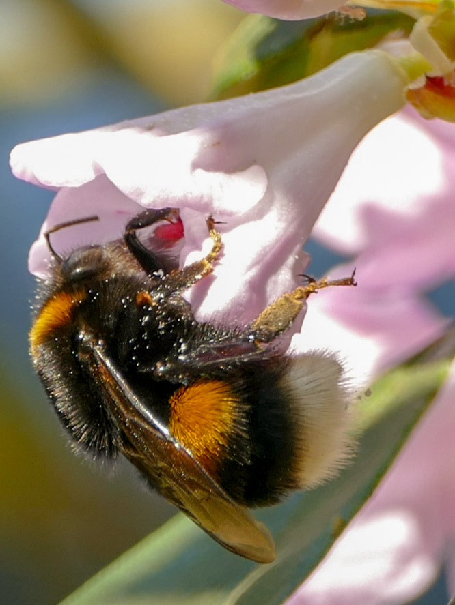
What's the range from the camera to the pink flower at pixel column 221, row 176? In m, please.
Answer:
about 0.078 meters
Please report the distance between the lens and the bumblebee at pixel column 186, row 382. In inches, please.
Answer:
about 3.1 inches
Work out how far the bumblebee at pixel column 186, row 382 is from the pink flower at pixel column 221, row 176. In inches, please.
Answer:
about 0.5 inches
